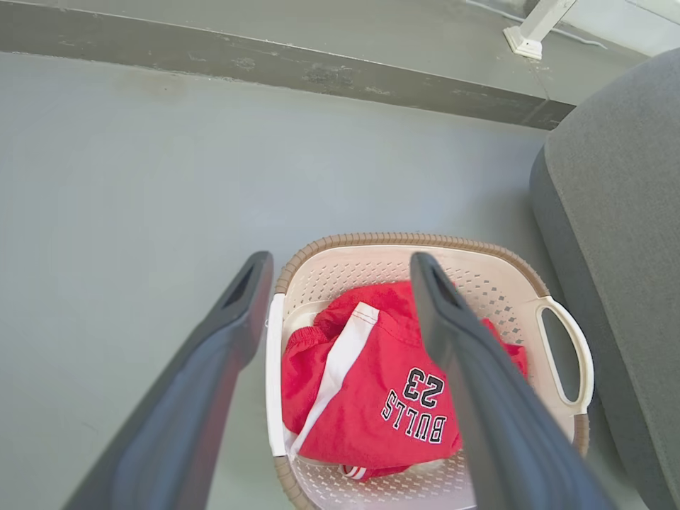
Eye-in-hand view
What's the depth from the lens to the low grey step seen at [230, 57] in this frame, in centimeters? Depth: 48.4 cm.
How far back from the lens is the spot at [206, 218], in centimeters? About 42.5 cm from the camera.
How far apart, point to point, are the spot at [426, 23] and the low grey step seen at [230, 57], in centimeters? It comes to 37.3 cm.
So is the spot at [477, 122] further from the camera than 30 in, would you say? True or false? False
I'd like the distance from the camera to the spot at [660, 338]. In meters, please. 0.365 m.
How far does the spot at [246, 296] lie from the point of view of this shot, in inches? Around 3.6 in.
